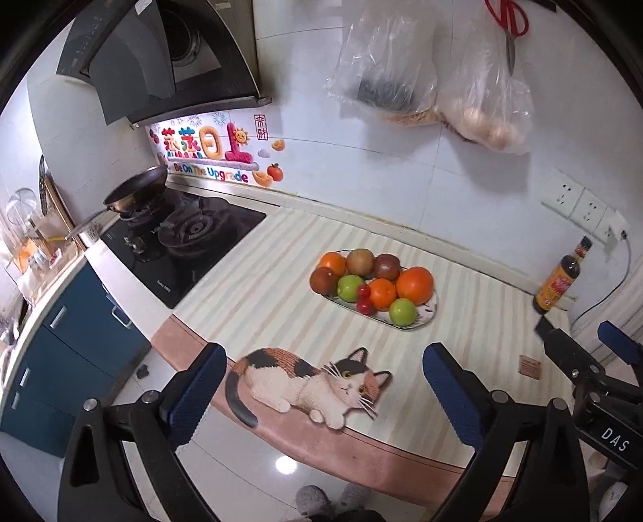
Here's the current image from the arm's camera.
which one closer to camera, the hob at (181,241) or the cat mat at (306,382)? cat mat
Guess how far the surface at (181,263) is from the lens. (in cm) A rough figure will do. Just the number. 62
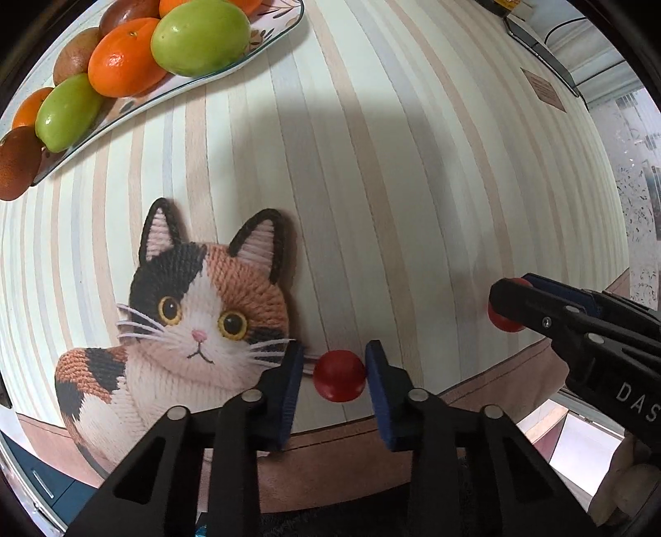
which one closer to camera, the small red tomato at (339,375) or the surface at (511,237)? small red tomato at (339,375)
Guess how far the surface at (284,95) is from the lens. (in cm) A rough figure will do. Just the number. 12
